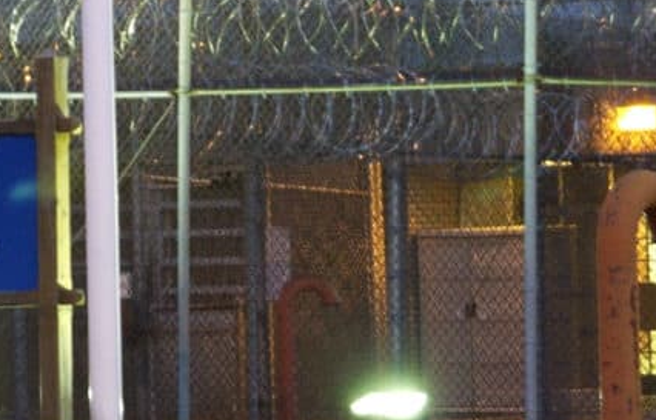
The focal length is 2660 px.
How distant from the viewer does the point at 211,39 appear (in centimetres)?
1768

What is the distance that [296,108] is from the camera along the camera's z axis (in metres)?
18.0

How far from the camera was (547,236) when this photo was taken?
2222cm

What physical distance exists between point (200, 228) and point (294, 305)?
3831mm

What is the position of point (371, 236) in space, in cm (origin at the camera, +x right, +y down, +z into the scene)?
(34, 20, 2064)

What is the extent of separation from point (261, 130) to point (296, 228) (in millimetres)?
3556

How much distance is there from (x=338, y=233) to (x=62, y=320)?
5786 millimetres

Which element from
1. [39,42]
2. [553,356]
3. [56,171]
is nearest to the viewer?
[56,171]

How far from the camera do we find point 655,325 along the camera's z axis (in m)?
23.1

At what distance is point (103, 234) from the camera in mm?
15344

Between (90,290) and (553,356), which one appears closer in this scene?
(90,290)

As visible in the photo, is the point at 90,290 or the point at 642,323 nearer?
the point at 90,290

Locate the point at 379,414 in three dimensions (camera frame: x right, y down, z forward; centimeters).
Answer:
(32, 129, 1673)

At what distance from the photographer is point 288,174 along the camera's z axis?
2078 centimetres

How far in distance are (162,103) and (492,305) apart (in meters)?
3.38

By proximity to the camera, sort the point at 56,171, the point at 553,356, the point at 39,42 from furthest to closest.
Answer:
the point at 553,356 → the point at 39,42 → the point at 56,171

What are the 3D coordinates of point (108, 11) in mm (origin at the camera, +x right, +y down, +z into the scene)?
(-1268, -1149, 15312)

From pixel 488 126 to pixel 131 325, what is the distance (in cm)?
289

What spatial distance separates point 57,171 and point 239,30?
2.43m

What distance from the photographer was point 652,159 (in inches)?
709

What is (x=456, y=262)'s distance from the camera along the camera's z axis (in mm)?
20640

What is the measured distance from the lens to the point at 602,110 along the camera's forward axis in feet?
68.9

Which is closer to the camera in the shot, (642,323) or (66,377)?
(66,377)
